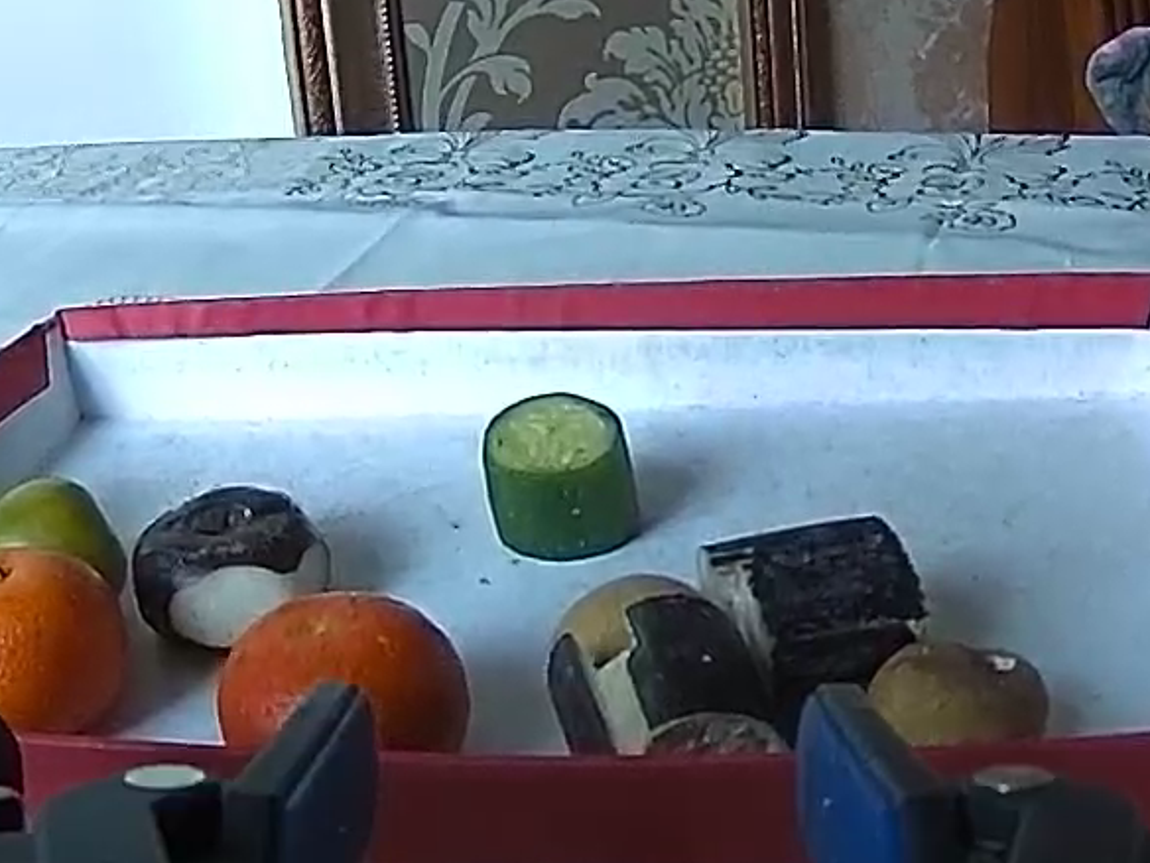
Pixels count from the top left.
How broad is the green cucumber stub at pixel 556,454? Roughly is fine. 3cm
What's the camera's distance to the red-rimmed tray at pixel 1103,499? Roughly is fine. 32cm
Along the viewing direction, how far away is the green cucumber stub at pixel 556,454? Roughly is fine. 31cm
